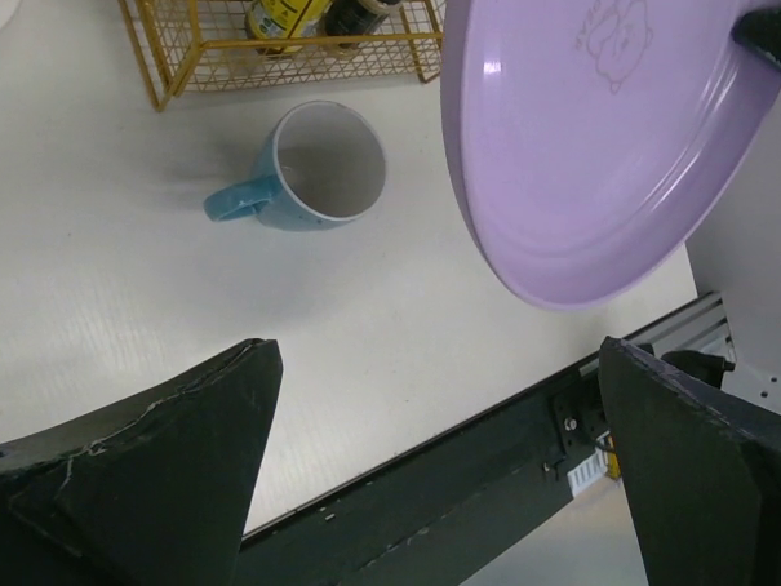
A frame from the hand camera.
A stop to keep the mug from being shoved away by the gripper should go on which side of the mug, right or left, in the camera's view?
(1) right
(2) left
(2)
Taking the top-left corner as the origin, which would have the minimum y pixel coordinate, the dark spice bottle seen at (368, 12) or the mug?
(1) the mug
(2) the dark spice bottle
(2)
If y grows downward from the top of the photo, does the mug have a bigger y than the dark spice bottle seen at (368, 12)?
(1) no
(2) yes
(2)
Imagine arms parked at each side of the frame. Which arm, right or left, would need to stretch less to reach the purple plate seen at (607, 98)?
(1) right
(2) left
(1)
